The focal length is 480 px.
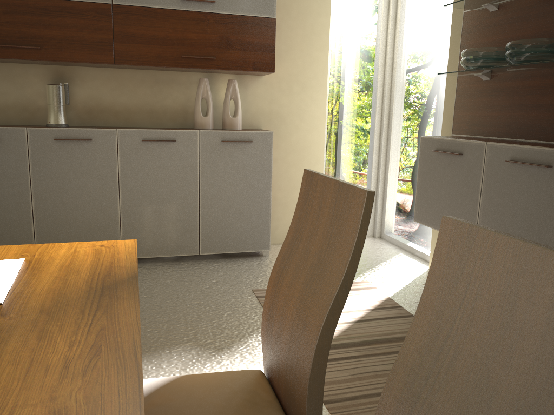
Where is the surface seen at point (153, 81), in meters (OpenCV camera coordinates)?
(-0.96, -0.98, 3.73)

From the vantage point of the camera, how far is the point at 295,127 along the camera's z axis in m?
4.14

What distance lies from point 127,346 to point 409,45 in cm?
396

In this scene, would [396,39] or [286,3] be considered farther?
[396,39]

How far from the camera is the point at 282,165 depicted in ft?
13.7

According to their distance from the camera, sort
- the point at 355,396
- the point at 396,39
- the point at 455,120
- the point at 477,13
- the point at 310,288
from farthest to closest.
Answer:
1. the point at 396,39
2. the point at 455,120
3. the point at 477,13
4. the point at 355,396
5. the point at 310,288

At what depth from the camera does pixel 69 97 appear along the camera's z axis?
11.8 feet

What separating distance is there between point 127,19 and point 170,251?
5.54 feet

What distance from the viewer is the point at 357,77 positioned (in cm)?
433

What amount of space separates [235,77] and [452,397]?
359 centimetres

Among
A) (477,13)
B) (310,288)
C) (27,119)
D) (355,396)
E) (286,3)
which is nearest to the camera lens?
(310,288)

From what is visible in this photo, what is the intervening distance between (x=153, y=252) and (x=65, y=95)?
128cm

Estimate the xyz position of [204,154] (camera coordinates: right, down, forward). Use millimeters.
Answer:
(-548, -401, 3615)

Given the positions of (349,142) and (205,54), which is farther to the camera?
(349,142)

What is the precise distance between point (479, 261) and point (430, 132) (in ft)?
11.3

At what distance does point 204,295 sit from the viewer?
10.1ft

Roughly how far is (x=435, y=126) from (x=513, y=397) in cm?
350

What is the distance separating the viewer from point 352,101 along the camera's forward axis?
14.3 ft

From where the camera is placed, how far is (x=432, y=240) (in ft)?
12.0

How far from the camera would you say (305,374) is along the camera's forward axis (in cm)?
97

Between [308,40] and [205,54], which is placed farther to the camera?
[308,40]

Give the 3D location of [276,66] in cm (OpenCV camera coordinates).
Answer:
(0, -117, 399)

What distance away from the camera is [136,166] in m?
3.49
